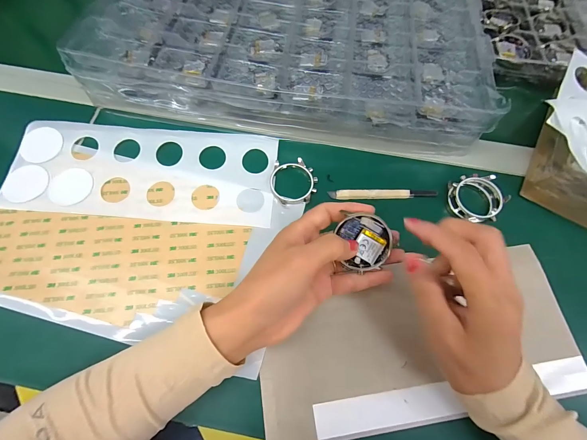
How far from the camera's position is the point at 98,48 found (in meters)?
0.31

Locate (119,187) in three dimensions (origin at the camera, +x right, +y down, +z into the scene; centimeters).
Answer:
(-18.3, -3.4, 30.1)

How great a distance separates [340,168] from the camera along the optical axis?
0.32 meters

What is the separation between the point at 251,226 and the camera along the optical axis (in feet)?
0.94

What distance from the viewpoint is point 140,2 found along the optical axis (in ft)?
1.16

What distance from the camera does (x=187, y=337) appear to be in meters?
0.19

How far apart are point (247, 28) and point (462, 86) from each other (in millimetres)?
261

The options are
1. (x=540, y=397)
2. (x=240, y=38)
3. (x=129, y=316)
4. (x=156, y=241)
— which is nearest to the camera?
(x=540, y=397)

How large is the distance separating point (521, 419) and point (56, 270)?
38.0cm

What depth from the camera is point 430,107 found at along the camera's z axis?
0.30 metres

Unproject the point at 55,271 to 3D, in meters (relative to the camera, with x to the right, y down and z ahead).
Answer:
(-0.222, 0.048, 0.268)

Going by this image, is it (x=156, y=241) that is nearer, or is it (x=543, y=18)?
(x=156, y=241)

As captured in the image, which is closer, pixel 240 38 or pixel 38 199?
pixel 38 199

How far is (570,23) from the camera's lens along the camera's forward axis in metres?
0.40

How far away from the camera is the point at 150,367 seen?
188 millimetres

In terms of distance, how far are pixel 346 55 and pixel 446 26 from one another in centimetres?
14.4

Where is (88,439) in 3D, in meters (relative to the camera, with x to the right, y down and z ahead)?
(-0.126, 0.135, 0.177)

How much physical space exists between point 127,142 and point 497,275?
0.36 m

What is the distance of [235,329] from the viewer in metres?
0.19

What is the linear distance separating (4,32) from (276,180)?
575mm

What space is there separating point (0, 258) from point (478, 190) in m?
0.48

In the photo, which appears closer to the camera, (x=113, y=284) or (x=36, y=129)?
(x=113, y=284)

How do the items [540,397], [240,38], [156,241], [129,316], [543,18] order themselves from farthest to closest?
[543,18], [240,38], [156,241], [129,316], [540,397]
